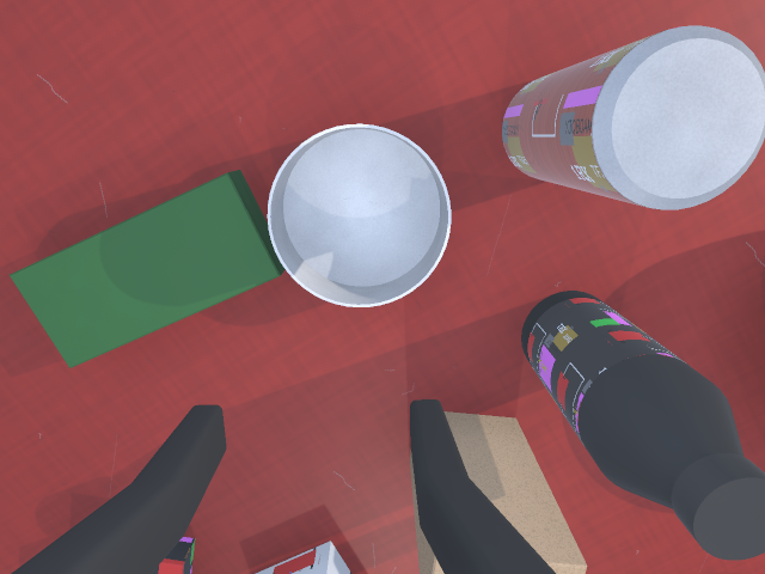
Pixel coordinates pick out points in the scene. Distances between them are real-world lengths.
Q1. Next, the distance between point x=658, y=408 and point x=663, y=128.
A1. 9.9 centimeters

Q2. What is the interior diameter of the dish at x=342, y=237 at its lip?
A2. 8.7 centimeters

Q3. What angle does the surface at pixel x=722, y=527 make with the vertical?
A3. 90 degrees

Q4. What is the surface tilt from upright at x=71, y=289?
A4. 90 degrees

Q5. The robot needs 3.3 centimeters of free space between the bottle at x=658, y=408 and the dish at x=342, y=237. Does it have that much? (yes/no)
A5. Yes

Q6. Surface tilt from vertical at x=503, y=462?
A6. 0 degrees

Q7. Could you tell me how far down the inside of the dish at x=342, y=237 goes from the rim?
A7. 3.3 centimeters

